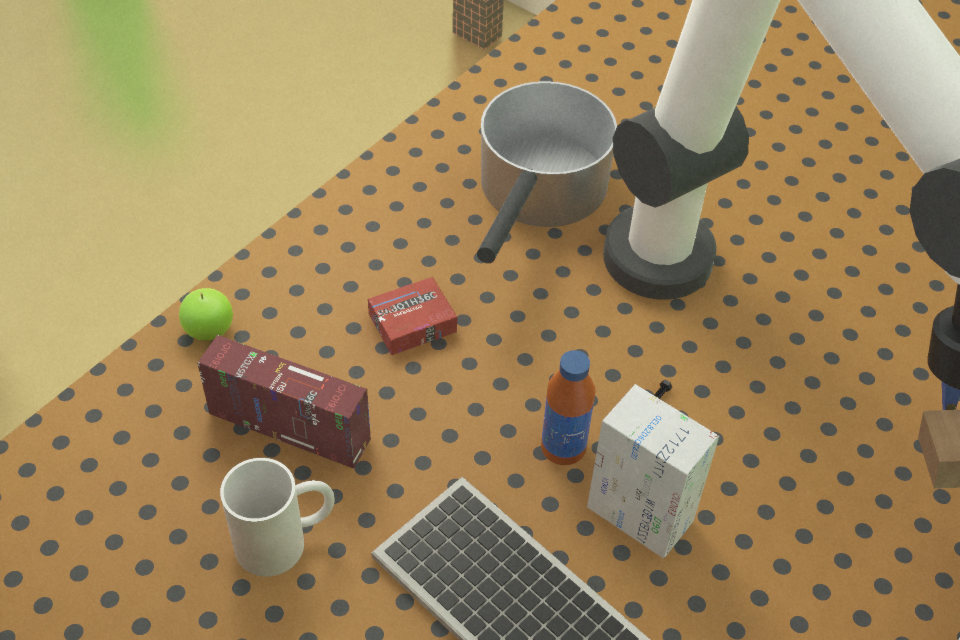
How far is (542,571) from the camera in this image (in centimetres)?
128.4

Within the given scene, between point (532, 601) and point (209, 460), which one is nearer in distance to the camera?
point (532, 601)

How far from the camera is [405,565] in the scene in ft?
4.213

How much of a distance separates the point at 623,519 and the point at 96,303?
4.906 feet

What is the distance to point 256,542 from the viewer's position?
48.74 inches

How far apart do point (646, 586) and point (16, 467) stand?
0.677 meters

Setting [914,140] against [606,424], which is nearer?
[914,140]

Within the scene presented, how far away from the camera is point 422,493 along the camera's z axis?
1.358m

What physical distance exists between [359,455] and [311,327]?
194 millimetres

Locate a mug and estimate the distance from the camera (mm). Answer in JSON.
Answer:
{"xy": [262, 498], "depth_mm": 1304}

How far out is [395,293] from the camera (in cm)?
149.5

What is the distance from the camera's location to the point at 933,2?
1926mm

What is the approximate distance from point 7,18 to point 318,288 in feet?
6.220

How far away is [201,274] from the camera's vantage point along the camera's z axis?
2546 millimetres

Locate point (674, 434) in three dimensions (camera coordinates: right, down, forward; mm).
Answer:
(186, 109, 1220)

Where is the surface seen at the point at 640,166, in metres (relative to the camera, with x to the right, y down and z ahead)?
(0.178, -0.170, 1.414)

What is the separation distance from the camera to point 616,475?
4.177ft

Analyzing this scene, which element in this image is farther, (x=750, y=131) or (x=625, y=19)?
(x=625, y=19)

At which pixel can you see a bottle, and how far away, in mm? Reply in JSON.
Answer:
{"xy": [568, 410], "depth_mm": 1306}
